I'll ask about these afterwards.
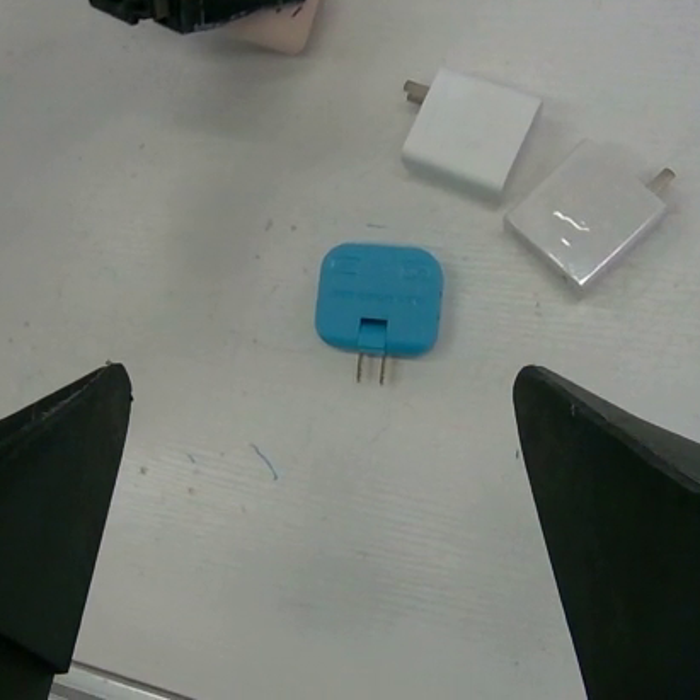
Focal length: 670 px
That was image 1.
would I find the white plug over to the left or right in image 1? right
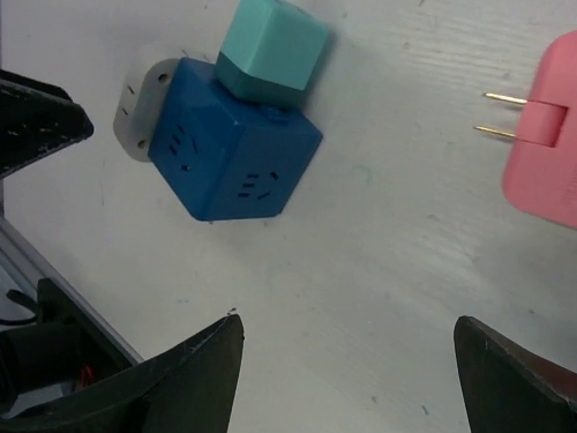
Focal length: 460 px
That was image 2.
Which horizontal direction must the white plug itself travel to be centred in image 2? right
